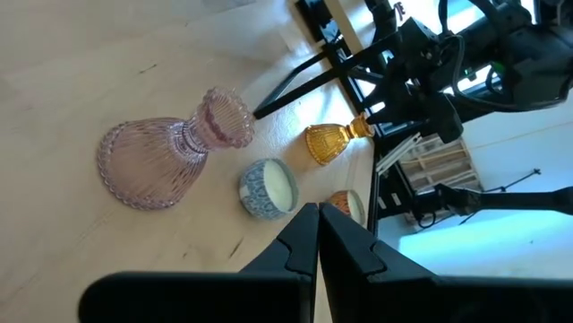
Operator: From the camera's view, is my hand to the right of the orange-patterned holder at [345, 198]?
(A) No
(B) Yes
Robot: (A)
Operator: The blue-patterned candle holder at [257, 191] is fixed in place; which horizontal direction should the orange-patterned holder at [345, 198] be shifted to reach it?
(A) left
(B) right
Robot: (A)
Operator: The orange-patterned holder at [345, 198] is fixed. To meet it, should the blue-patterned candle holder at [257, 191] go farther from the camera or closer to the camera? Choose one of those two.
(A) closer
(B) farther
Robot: (B)
